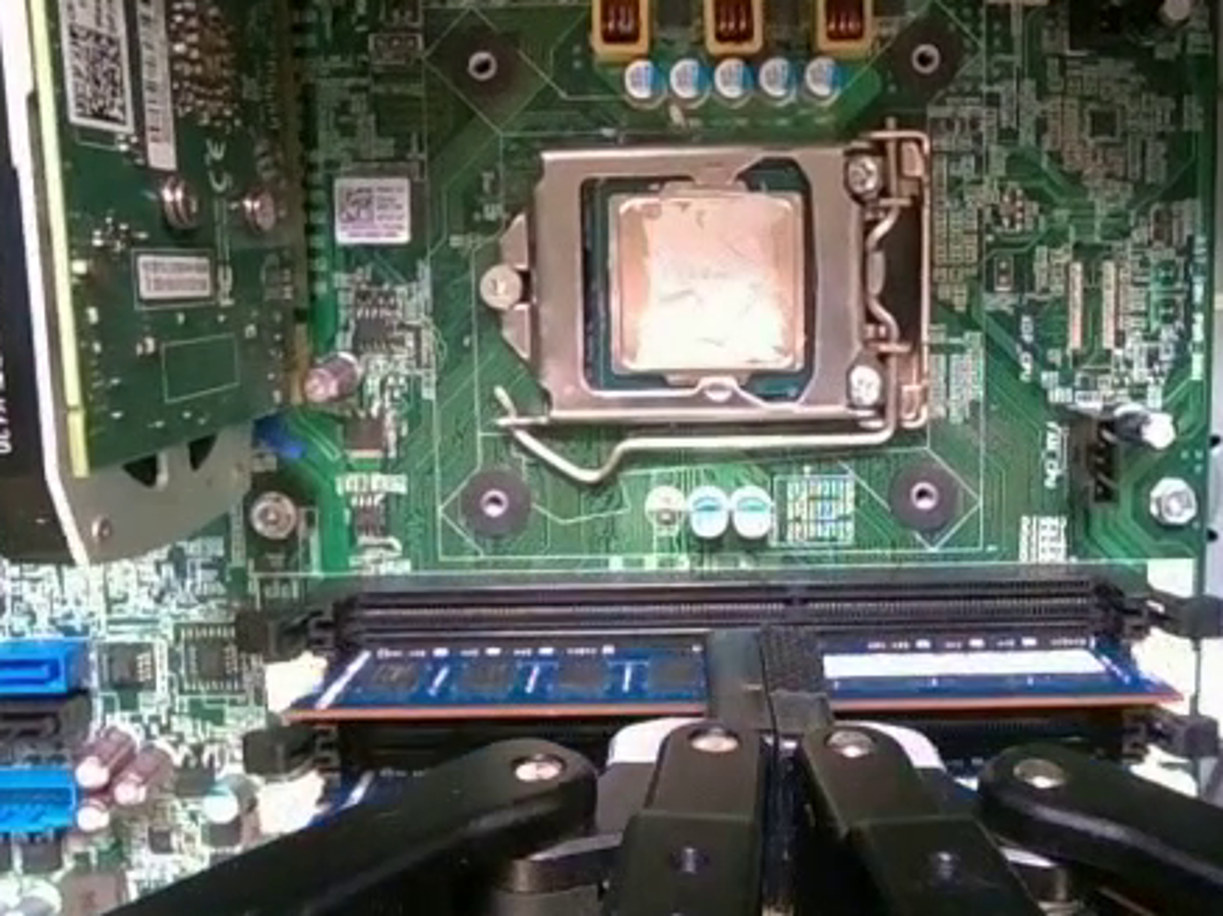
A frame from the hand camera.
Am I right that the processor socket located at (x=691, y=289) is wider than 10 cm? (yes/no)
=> no
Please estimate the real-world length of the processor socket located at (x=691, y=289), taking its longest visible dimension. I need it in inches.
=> around 2.9 in
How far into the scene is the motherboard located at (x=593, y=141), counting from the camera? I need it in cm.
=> around 18.6 cm
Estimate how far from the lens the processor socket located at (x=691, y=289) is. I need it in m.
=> around 0.186 m
